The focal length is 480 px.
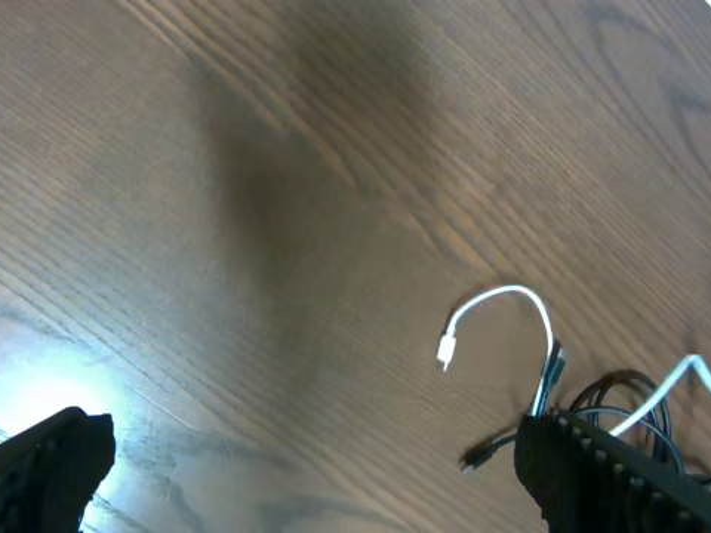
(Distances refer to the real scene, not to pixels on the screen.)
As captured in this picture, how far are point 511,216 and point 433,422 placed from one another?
0.168 meters

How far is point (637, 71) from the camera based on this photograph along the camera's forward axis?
43.5 cm

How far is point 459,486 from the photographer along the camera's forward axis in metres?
0.365

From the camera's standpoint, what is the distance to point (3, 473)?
2.54 inches

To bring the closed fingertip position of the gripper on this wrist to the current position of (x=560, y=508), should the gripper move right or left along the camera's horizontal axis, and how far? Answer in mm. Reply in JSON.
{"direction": "right", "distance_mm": 46}

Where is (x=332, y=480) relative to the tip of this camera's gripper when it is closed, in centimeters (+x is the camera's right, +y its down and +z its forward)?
(-0.8, 11.3, 23.5)

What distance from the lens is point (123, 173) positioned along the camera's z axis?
286 millimetres

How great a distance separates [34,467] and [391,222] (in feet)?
0.964

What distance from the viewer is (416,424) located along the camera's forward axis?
353mm

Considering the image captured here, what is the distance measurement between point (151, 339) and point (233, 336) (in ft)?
0.165

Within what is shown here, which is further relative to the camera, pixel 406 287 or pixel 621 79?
pixel 621 79

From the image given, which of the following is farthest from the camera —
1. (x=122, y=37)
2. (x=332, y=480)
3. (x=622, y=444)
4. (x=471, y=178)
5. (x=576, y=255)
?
(x=576, y=255)

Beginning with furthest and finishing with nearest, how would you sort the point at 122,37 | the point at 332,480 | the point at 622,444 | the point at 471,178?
the point at 471,178 → the point at 332,480 → the point at 122,37 → the point at 622,444

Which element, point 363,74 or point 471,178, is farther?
point 471,178

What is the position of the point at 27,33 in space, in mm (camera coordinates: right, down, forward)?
(-195, -139, 268)

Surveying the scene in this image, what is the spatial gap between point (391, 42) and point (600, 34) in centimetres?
19.6

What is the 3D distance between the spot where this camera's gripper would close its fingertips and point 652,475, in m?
0.056

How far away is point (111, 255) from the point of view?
283mm

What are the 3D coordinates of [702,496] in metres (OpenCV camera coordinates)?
(0.045, 0.030, 0.066)

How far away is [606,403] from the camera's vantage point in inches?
16.33

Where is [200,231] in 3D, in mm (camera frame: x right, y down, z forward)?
(-99, -22, 302)

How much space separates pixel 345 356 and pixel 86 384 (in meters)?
0.165

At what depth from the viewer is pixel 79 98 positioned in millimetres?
278

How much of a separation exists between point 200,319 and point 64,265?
0.087m

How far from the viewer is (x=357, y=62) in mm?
342

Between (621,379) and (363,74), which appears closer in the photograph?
(363,74)

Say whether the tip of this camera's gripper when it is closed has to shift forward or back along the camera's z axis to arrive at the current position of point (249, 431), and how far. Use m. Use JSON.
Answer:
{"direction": "forward", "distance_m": 0.215}
